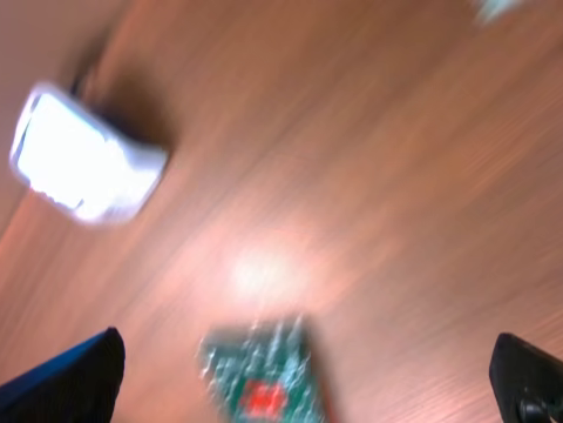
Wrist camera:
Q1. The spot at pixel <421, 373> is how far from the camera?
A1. Approximately 357 millimeters.

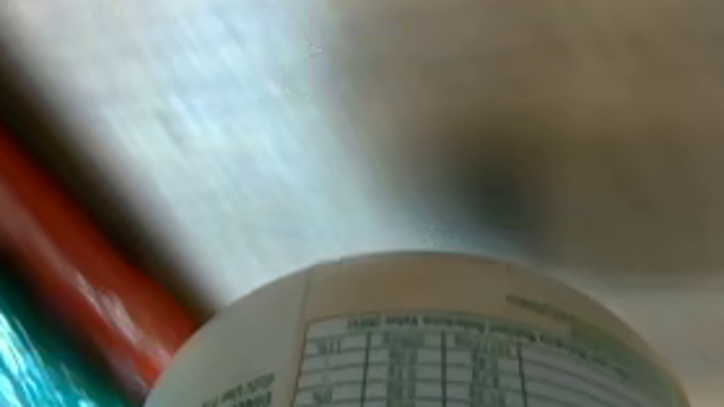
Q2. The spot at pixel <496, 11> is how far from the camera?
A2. Approximately 88 millimeters.

